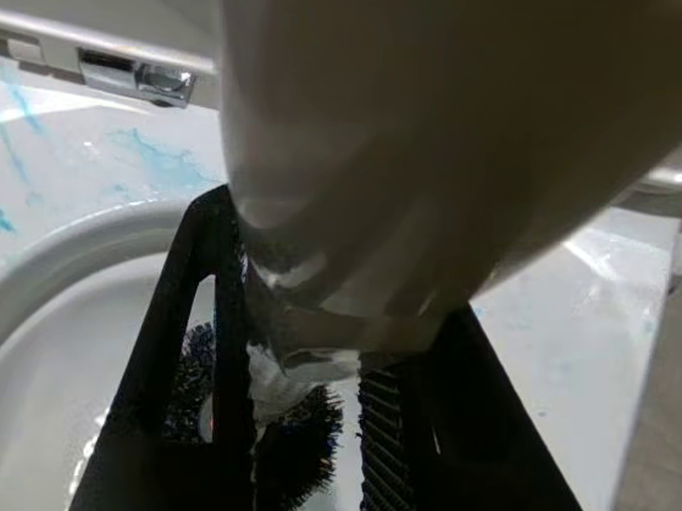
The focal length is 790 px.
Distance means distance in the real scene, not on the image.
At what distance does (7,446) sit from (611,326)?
0.336 m

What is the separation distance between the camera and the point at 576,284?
16.08 inches

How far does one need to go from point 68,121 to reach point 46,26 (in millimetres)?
54

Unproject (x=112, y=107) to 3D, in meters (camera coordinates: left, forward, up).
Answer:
(0.124, 0.413, 0.080)

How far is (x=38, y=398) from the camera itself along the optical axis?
451mm

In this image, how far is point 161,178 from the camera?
15.91 inches

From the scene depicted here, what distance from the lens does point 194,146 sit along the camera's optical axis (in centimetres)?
41.1

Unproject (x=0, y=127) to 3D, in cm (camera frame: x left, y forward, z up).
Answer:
(18.4, 40.3, 6.9)

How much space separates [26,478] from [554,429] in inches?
11.75

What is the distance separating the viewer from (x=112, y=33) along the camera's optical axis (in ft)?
1.220

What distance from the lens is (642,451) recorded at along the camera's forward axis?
2.664ft

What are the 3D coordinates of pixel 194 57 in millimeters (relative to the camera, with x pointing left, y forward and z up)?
(72, 375, 96)

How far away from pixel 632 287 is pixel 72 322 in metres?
0.300

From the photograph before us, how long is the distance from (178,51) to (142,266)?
0.131 meters

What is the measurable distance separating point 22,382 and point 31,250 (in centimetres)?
9.8

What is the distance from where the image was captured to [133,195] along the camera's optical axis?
400 mm

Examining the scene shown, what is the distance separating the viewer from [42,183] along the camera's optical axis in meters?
0.396

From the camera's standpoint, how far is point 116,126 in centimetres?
41.1
